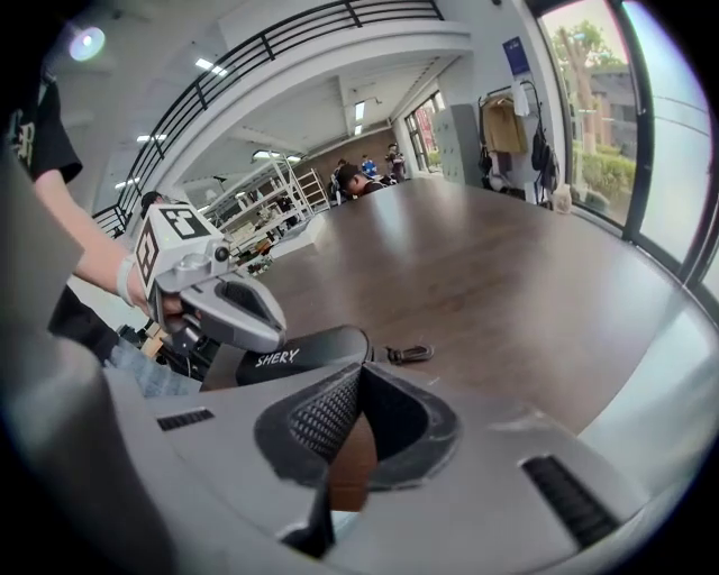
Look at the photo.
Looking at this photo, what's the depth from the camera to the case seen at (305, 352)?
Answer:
About 0.132 m.
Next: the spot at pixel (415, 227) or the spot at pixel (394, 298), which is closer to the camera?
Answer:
The nearer one is the spot at pixel (394, 298).
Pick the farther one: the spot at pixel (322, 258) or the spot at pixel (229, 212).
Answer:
I'd go with the spot at pixel (229, 212).
